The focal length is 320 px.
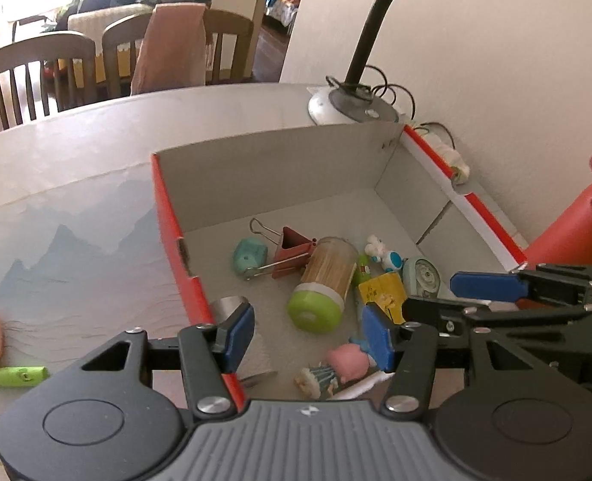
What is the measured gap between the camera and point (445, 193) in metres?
0.31

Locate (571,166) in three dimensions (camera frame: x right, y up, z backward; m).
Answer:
(0.455, 0.121, -0.377)

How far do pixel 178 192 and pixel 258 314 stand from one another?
12.6 centimetres

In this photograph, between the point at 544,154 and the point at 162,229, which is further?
the point at 544,154

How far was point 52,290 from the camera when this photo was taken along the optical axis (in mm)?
238

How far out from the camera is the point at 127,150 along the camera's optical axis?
14.25 inches

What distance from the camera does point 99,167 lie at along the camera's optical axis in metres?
0.34

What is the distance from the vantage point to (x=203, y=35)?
760mm

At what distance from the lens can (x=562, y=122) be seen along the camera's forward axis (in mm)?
368

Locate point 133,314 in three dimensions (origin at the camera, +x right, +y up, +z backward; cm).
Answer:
(-14.2, -6.4, -25.0)

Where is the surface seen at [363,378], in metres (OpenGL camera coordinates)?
(0.055, -0.114, -0.244)

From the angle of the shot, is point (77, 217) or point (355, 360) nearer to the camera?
point (355, 360)

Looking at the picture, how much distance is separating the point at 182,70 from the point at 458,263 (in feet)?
2.85

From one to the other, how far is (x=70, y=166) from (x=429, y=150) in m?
0.43

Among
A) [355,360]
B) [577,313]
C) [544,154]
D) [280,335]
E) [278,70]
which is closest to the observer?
[577,313]

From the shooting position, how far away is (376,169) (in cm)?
38.1

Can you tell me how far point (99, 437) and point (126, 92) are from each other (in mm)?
1045

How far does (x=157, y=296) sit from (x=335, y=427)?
0.821 feet

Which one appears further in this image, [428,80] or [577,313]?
[428,80]

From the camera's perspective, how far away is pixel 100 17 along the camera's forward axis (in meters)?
1.08

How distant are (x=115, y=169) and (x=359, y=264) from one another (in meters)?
0.30

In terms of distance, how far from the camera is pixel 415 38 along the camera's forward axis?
0.56 m

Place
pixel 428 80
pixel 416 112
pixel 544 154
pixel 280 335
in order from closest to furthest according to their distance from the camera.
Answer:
pixel 280 335 → pixel 544 154 → pixel 428 80 → pixel 416 112
